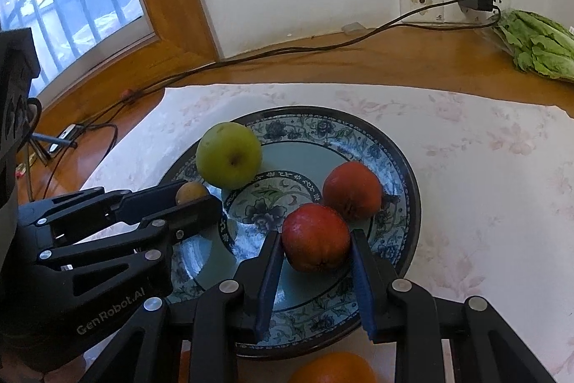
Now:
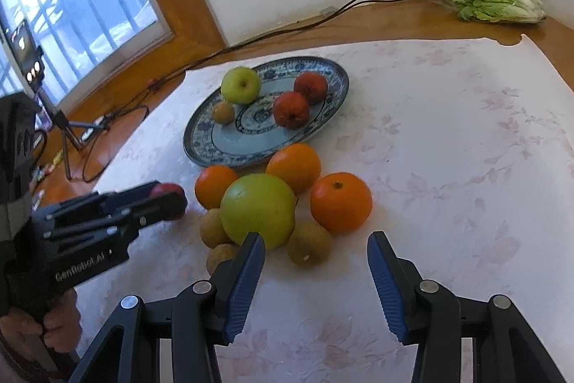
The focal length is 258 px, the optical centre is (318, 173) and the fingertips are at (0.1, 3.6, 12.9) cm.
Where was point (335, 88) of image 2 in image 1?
[392, 200]
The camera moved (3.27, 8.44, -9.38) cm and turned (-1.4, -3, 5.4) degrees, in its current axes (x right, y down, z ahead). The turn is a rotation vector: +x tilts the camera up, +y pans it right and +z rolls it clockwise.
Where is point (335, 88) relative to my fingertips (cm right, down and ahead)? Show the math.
Same point in image 1: (392, 200)
Lens distortion: small
Without the rotation = (392, 200) rotated by (1.4, 3, -5.4) degrees = (409, 186)
Parallax in y = 186 - 88 = 98 px
Pixels from centre = 186 - 173 = 13 px
Depth = (focal length * move down - pixels from centre * move ahead) / parallax = (258 * 8.44 - 13 * (-9.38)) / 98 = (2177.52 - (-121.94)) / 98 = 2299.46 / 98 = 23.5 cm
Right of the camera ≈ 1.6 cm
Down from the camera ≈ -8.1 cm
From the fingertips = (right, down, depth) - fingertips = (1.6, -8.1, 23.5) - (0.1, 3.6, 12.9) = (1.5, -11.7, 10.6) cm
Would the fingertips close on that exact spot? no
